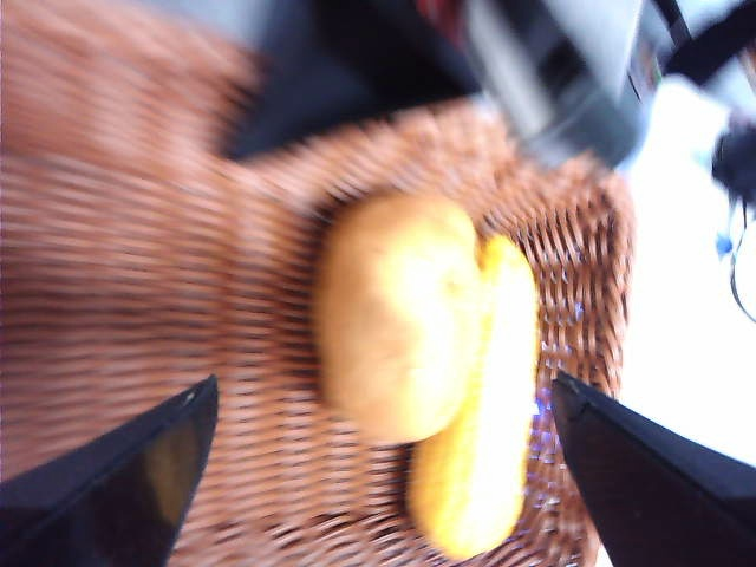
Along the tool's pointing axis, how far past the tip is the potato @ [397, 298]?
around 6.4 cm
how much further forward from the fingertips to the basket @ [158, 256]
around 6.9 cm
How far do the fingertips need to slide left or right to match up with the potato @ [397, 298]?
right by 0.4 cm
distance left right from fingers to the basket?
left by 8.1 cm
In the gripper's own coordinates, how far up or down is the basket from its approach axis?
up by 1.3 cm
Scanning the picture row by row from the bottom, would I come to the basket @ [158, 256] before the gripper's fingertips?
no
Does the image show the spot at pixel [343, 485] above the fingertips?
no
